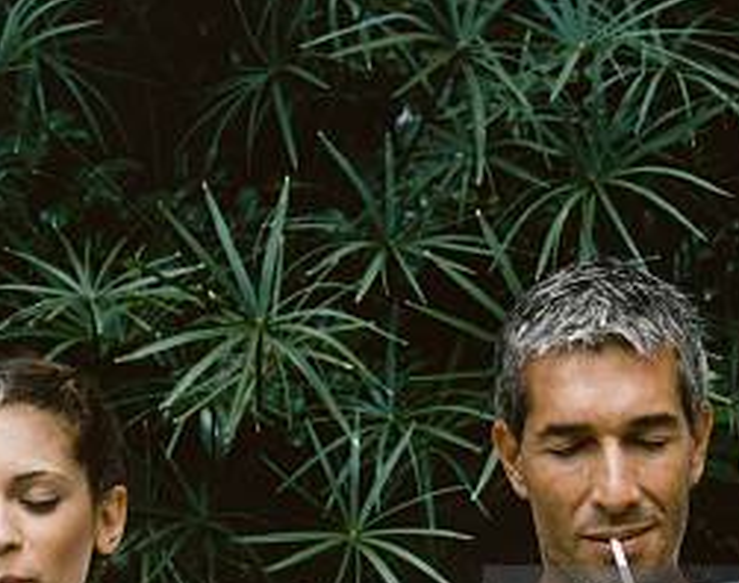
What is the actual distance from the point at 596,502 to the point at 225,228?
0.80 meters

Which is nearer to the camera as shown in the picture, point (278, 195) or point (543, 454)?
point (543, 454)

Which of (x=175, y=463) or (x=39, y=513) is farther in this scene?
(x=175, y=463)

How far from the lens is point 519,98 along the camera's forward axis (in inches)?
112

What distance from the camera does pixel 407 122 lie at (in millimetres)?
2928

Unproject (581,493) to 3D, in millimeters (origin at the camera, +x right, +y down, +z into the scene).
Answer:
(218, 208, 2243)

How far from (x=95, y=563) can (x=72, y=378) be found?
0.31 m

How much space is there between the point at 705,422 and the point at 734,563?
57 centimetres

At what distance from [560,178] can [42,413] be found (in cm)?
85

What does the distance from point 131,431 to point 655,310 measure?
0.85m

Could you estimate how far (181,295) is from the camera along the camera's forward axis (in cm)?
284

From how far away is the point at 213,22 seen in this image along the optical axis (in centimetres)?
299

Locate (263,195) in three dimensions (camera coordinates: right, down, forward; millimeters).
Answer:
(-143, -129, 2957)

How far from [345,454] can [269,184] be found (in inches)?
15.3

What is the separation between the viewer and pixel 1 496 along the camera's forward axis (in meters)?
2.29

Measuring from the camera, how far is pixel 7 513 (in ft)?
7.50

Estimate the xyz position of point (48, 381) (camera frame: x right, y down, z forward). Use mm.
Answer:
(-353, 99, 2391)

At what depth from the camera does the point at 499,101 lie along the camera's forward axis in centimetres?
287

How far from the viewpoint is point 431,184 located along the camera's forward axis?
2902mm

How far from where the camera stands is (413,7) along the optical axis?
9.61 feet
